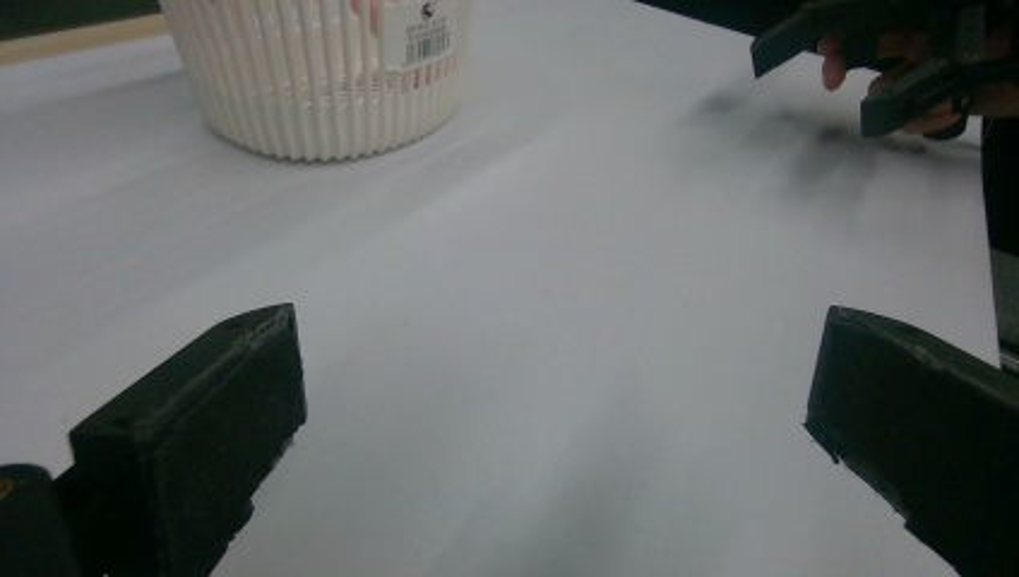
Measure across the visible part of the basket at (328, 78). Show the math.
Actual size ≈ 13.4 cm
Edges: (191, 80), (462, 80)
Size in pixels = 462 - 191 = 271 px
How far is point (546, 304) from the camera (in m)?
0.211
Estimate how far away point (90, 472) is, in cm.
5.2
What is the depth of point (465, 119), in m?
0.320
